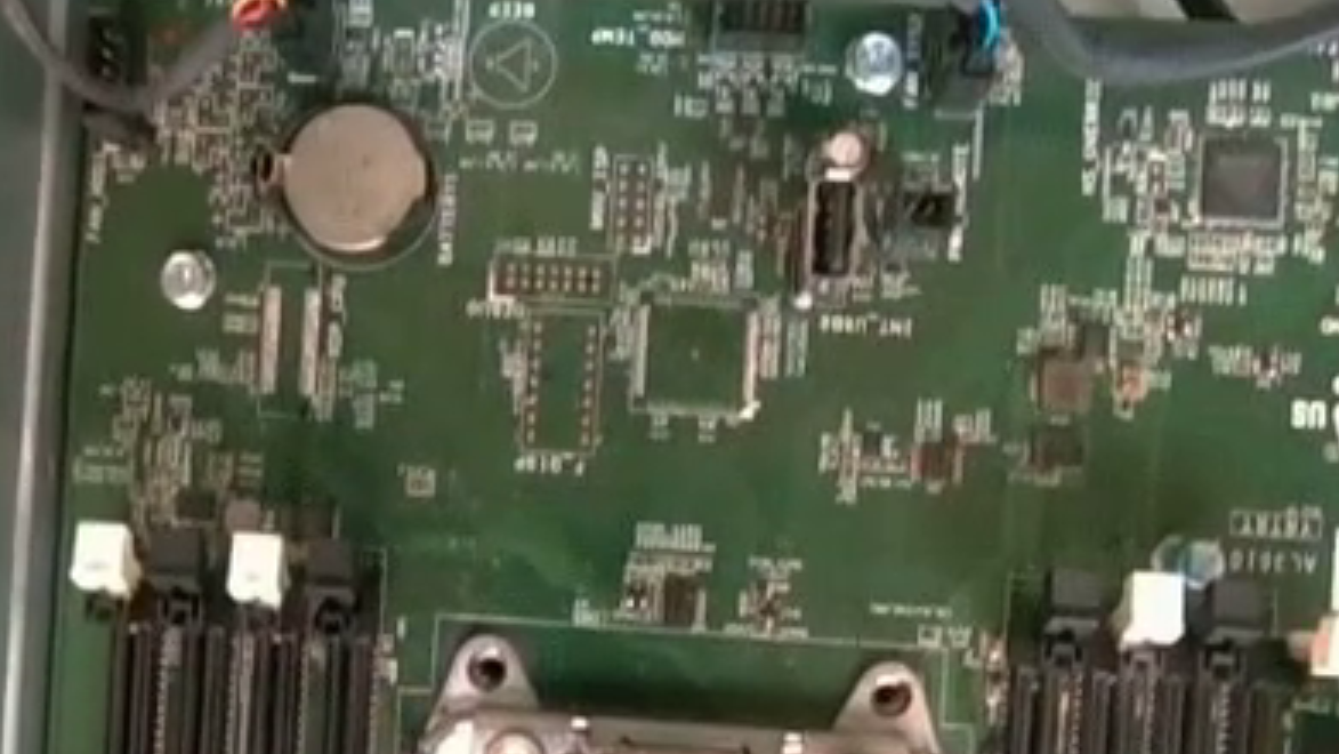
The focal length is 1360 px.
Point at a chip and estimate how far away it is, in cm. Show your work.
Position in the image: (1241, 169)
Endpoints: (1243, 135), (1243, 221)
Apparent size = 221 - 135 = 86 px
Physical size ≈ 1.2 cm
Distance = focal length · physical size / apparent size = 1360 · 1.2 / 86 = 19.0 cm
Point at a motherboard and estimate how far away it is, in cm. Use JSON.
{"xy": [768, 529], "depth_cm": 18.9}
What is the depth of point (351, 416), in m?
0.191
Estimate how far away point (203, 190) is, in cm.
19.2
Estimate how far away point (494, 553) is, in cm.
19.0
